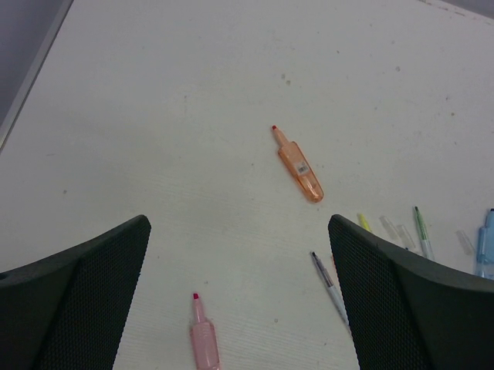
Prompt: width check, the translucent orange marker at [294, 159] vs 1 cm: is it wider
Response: yes

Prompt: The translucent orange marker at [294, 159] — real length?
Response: around 11.4 cm

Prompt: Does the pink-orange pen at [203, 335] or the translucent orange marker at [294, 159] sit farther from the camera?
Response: The translucent orange marker is the more distant one.

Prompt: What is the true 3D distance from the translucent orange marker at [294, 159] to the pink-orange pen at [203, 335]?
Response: Around 22.9 cm, point to point.

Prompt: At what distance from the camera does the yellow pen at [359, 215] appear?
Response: Maybe 39.3 cm.

